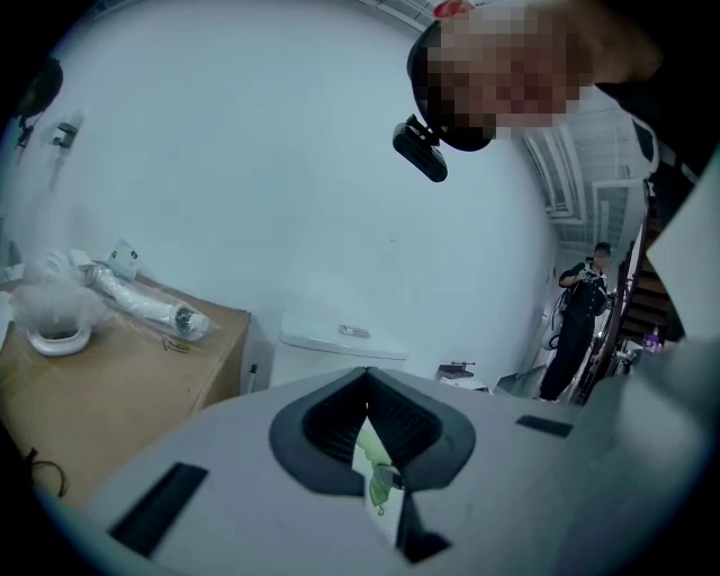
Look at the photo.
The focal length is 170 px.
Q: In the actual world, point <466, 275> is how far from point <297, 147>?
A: 91.6 centimeters
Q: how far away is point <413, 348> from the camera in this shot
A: 74.0 centimeters
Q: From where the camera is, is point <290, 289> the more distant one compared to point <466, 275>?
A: Nope
